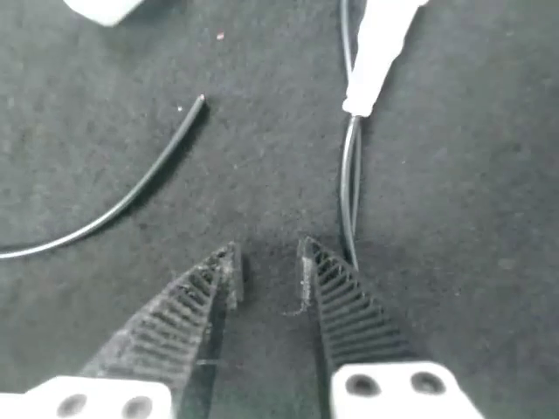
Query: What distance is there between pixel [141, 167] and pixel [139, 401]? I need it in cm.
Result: Around 7.1 cm
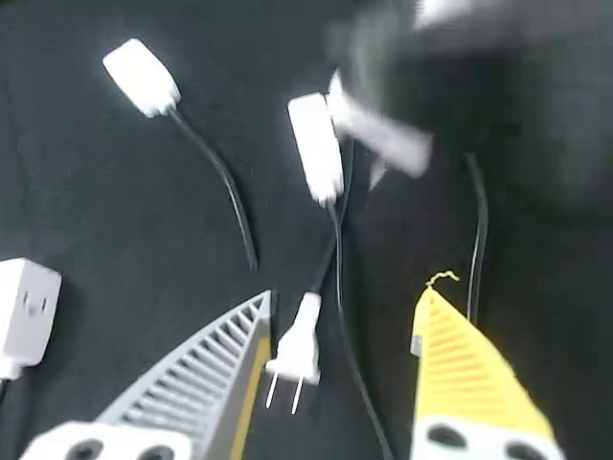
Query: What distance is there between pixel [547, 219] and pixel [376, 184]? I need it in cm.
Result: Around 9.1 cm
